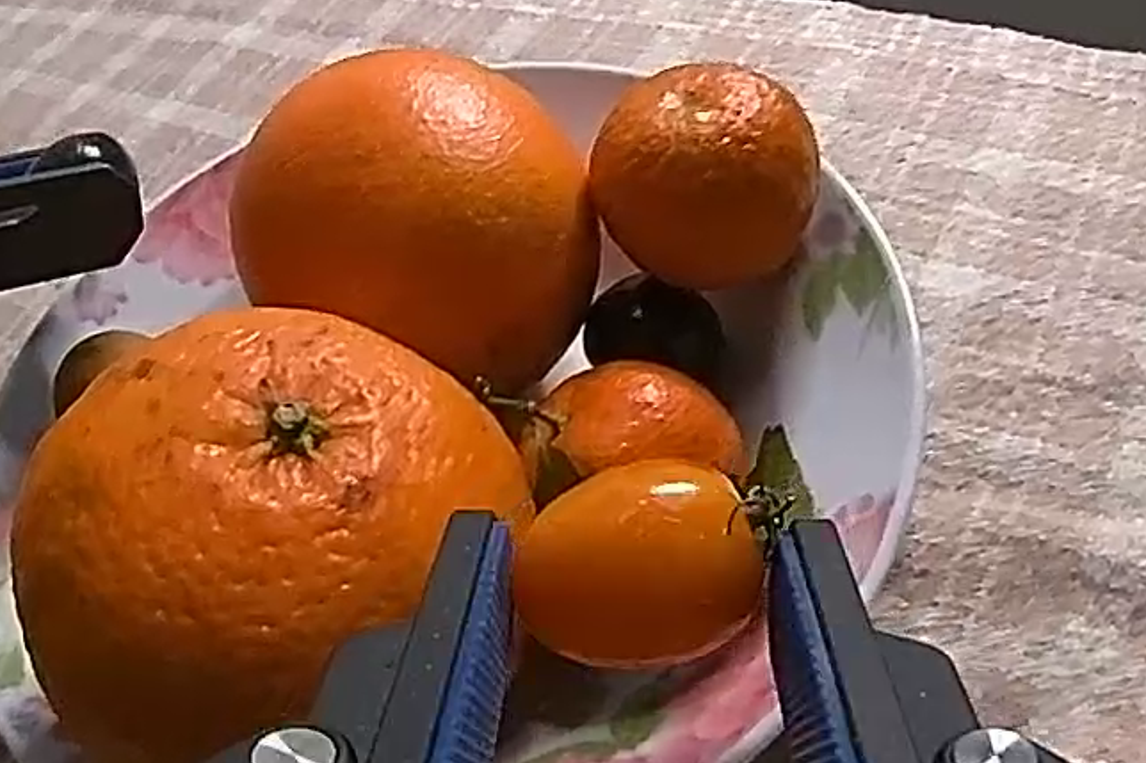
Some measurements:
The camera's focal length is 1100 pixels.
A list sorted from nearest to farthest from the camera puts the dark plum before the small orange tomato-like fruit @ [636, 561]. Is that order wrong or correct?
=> Wrong.
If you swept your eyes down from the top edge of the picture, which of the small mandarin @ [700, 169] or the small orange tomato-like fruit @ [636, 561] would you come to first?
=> The small mandarin.
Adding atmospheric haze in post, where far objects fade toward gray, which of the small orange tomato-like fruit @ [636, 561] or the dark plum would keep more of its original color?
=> The small orange tomato-like fruit.
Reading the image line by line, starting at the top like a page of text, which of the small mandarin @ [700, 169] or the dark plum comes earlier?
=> The small mandarin.
